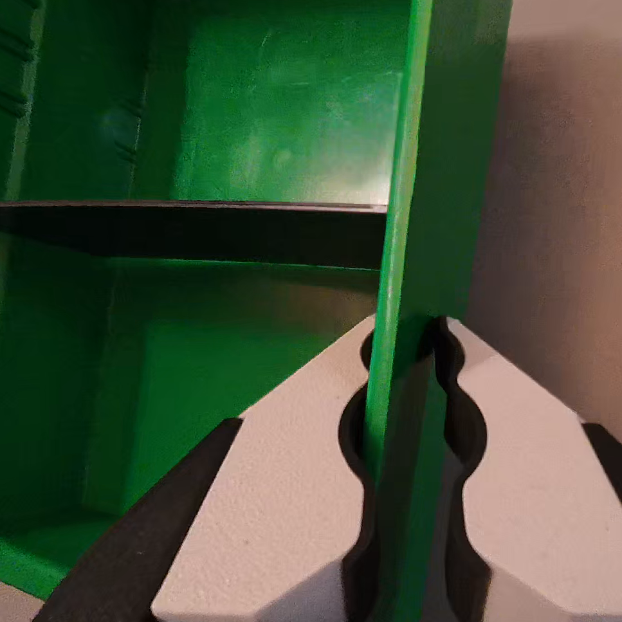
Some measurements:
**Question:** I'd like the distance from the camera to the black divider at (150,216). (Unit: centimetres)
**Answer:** 18.0 cm

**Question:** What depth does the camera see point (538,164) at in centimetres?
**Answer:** 21.6 cm

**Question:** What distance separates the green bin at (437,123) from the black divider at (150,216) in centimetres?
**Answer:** 10.0 cm

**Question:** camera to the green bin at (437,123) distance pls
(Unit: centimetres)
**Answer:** 11.7 cm

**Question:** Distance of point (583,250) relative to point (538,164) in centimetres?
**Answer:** 4.5 cm

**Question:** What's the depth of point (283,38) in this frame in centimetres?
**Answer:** 24.1 cm

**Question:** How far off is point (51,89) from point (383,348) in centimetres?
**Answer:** 21.4 cm

